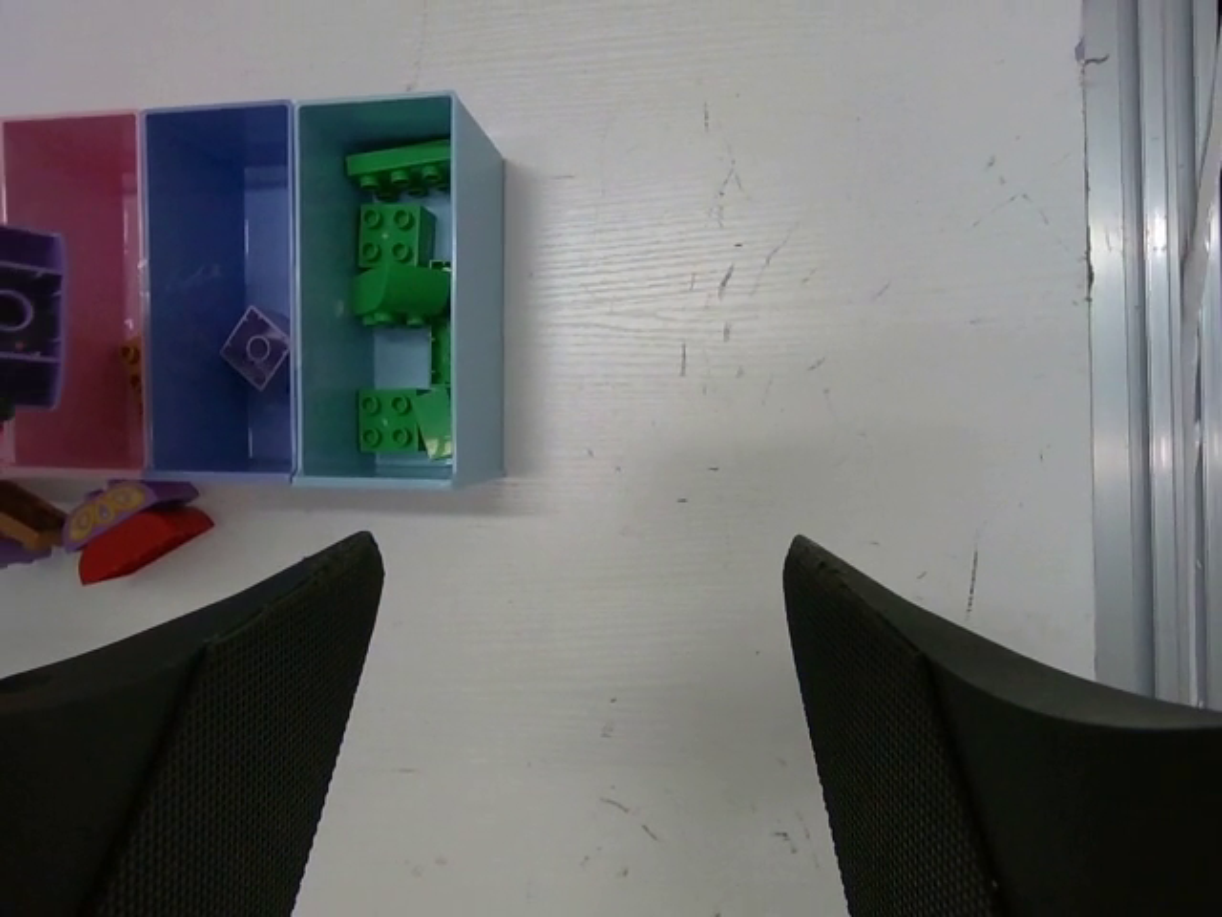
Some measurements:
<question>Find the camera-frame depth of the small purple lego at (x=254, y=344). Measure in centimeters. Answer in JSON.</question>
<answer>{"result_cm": 38.6}</answer>
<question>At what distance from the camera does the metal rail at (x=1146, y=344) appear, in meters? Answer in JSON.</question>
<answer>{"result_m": 0.352}</answer>
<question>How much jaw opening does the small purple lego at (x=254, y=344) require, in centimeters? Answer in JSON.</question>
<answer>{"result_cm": 3.1}</answer>
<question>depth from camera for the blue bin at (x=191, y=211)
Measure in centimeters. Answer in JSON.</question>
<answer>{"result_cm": 36.1}</answer>
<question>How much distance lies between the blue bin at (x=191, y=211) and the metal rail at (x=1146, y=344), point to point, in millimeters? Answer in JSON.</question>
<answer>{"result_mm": 464}</answer>
